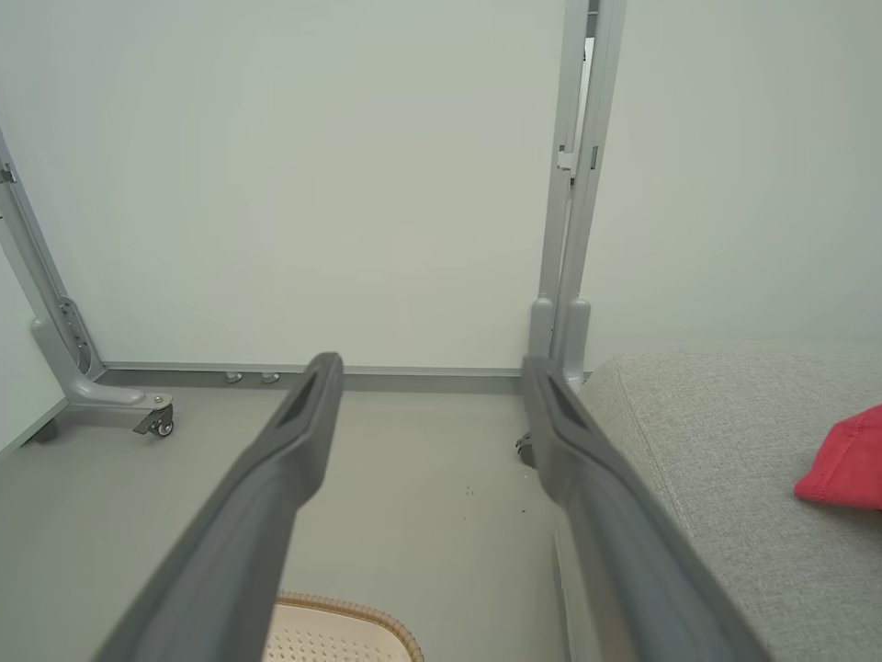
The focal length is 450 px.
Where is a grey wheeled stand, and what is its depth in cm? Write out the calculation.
Location: (94, 396)
Opposite edges: (41, 351), (171, 432)
Span in the image = √((171 − 41)² + (432 − 351)²) = 153 px
Actual span ≈ 27.8 cm
Distance = focal length × actual span ÷ span in the image = 450 × 27.8 ÷ 153 = 81.8 cm
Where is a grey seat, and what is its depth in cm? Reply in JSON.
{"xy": [718, 419], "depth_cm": 36.1}
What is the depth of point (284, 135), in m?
0.730
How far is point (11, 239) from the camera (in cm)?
74.8
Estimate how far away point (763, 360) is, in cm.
41.8
